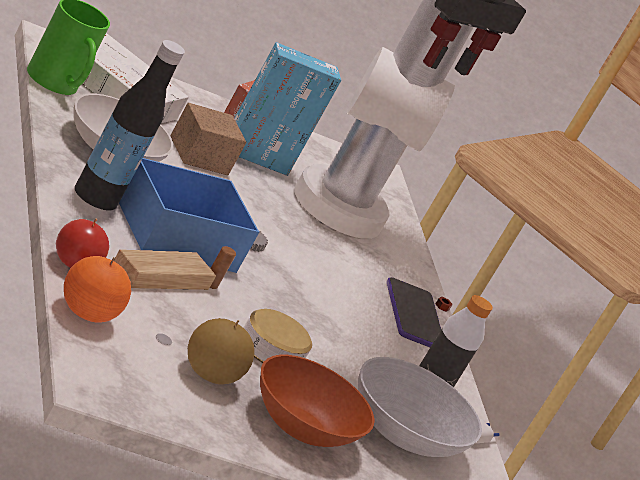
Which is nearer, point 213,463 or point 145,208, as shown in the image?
point 213,463

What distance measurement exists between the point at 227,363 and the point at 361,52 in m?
3.053

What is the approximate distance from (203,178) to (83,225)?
0.295 metres

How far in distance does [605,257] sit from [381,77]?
1018mm

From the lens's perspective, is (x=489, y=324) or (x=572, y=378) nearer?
(x=572, y=378)

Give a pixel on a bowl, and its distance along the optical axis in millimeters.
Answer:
[313,402], 2808 millimeters

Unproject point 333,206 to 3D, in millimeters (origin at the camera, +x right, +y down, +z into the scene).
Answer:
(19, -46, 3246)

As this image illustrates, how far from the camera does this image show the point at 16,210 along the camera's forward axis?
4215 mm

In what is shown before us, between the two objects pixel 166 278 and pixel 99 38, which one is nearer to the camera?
pixel 166 278

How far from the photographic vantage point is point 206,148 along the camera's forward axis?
3207 mm

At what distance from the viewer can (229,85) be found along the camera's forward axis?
514.6cm

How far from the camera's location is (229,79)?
5.174 metres

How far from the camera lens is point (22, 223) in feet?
13.732

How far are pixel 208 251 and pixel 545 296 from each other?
2132 mm

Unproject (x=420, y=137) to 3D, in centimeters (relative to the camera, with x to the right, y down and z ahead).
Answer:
(13.7, -13.9, 320.7)

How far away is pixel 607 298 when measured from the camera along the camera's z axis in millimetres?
5167

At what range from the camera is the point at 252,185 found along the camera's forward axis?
3.258 metres

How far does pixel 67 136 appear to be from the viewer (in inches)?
122.42

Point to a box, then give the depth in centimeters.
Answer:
[284, 107], 328.1 centimeters
